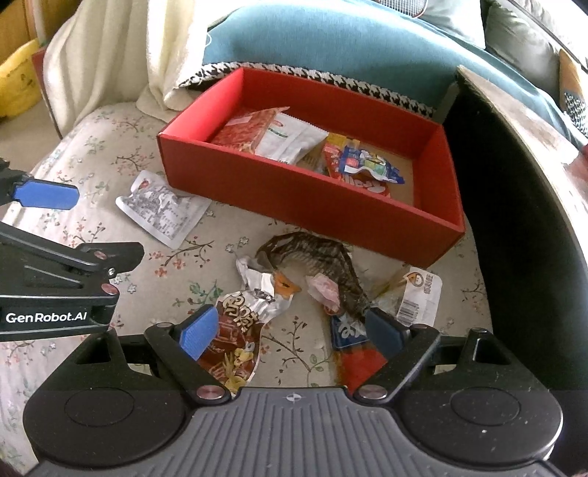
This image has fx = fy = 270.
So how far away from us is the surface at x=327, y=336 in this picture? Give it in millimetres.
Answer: 215 mm or so.
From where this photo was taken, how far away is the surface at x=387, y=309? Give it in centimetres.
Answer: It's 20 cm away.
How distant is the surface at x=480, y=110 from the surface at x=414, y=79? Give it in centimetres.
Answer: 11 cm or so.
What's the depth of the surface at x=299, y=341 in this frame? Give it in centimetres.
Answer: About 21 cm from the camera.
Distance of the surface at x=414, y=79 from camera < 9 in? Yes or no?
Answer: No
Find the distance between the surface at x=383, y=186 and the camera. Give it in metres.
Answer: Looks like 0.27 m.
